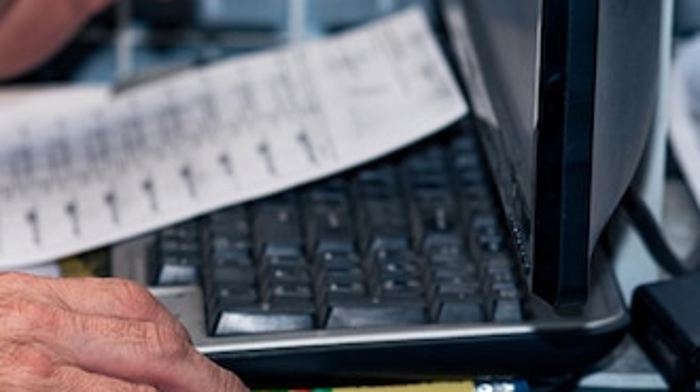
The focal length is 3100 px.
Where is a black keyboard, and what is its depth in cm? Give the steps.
Location: (353, 251)
Edges: (153, 276), (505, 229)
Size in pixels = sqrt((505 - 153)**2 + (276 - 229)**2) = 355 px
Real size ~ 14.4 cm
Depth = focal length * real size / size in pixels = 3100 * 14.4 / 355 = 125.7 cm
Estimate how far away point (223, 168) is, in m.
1.365
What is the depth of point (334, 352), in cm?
117.0
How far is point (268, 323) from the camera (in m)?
1.192
